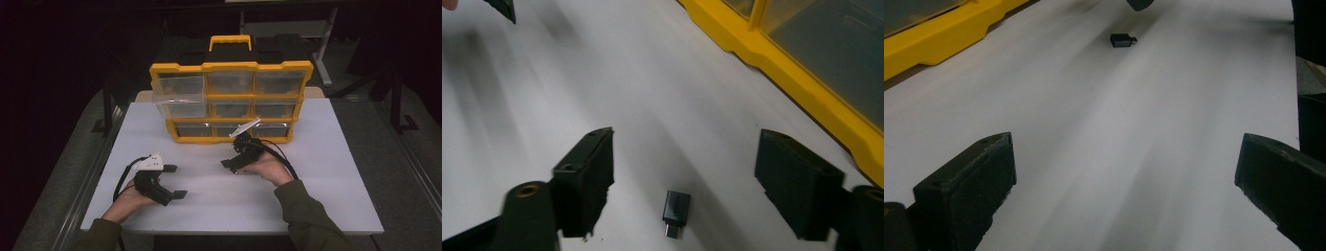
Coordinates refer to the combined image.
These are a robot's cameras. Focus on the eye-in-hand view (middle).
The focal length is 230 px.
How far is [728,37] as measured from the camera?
0.564ft

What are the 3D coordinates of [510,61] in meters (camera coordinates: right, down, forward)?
(-0.146, -0.061, 0.215)

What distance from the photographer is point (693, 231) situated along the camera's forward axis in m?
0.138

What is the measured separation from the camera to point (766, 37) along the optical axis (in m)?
0.158

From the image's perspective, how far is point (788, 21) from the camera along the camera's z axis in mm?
137

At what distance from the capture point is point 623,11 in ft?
0.738

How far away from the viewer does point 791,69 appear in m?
0.147

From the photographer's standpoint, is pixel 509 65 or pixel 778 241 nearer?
pixel 778 241

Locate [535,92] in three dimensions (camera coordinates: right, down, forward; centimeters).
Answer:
(-11.1, -2.8, 19.6)

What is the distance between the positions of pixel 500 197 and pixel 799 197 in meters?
0.186

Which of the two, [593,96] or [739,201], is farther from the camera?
[593,96]

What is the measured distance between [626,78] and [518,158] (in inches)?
4.11

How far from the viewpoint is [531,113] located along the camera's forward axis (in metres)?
0.188

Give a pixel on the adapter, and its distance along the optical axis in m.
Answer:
[675,207], 0.137 m

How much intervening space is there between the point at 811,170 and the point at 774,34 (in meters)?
0.117

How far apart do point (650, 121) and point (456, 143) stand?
161 mm

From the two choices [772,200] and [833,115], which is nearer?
[772,200]

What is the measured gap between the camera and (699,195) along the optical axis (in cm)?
14.6
